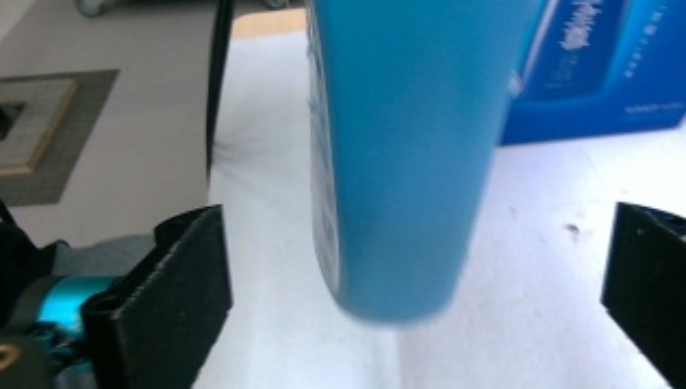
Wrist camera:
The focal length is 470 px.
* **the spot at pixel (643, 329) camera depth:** 9 centimetres
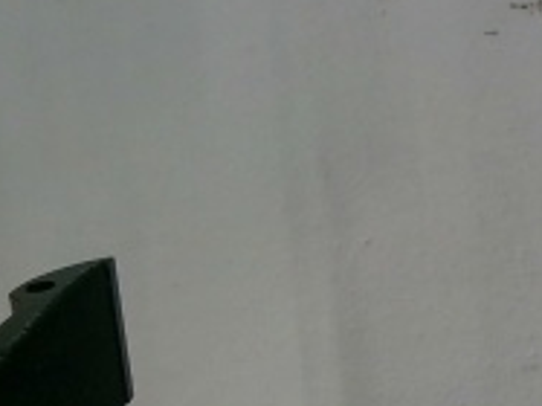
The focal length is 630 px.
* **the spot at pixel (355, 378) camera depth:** 23 centimetres
